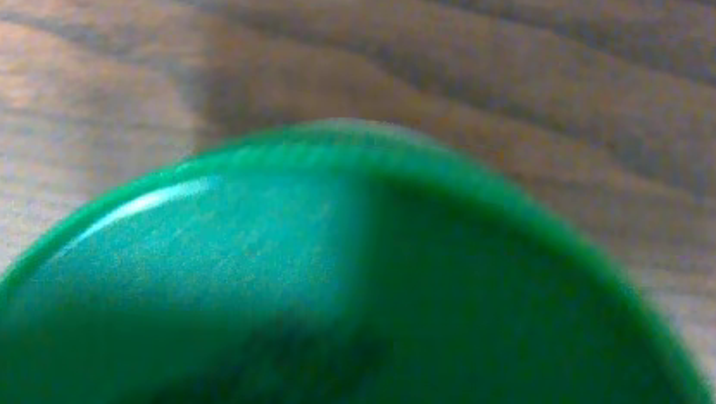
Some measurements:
The distance from the camera to the spot at pixel (389, 133) is 120 millimeters.
The spot at pixel (582, 176) lies at a distance from the spot at pixel (244, 59) of about 75 millimeters.
The depth of the spot at pixel (546, 176) is 123 millimeters.
From where the picture was taken, the spot at pixel (209, 68) is about 120 millimeters away.
The distance between the camera and the spot at pixel (602, 221) comes out to 124 millimeters.
The range from the camera to the spot at pixel (88, 195) is 124 millimeters.
Measured point to point, the spot at pixel (88, 195) and the spot at pixel (389, 133) are 70 millimeters apart.
The spot at pixel (244, 59) lies at roughly 119 millimeters from the camera.
